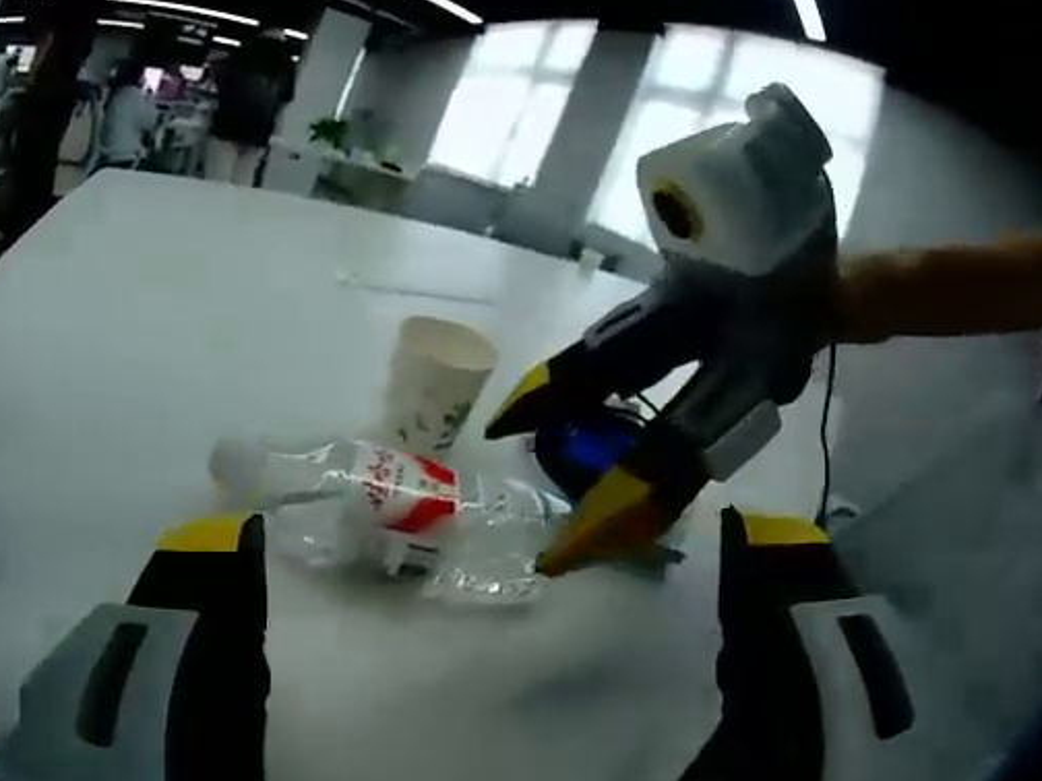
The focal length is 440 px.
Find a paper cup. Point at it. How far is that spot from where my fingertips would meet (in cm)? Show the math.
Where the fingertips would meet: pixel (471, 501), depth ≈ 12.4 cm
Paper cup: pixel (433, 408), depth ≈ 26.1 cm
Ahead = object depth - fingertip depth = 26.1 - 12.4 = 13.7 cm
Right of the fingertips ≈ -2.6 cm
Down from the fingertips ≈ -0.5 cm
Total distance = √(ahead² + right² + down²) = √(13.7² + (-2.6)² + (-0.5)²) = 14.0 cm
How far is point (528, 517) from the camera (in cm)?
19.2
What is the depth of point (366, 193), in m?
3.649
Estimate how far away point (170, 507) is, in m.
0.165
